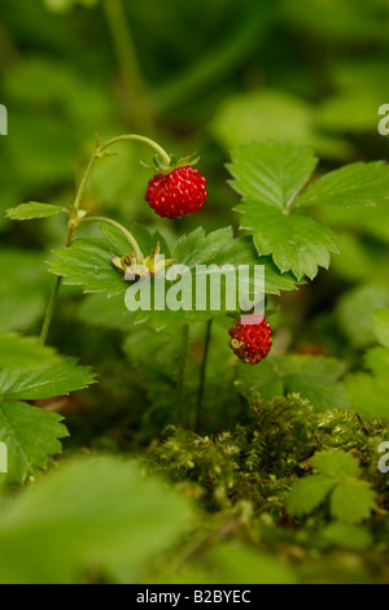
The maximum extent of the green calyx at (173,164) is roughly 0.4 inches.
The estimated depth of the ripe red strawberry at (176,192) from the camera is 7.1 inches.
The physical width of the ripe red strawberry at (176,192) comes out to 0.5 inches.
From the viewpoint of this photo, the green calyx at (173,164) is 7.3 inches away.
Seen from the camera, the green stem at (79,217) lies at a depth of 7.4 inches.
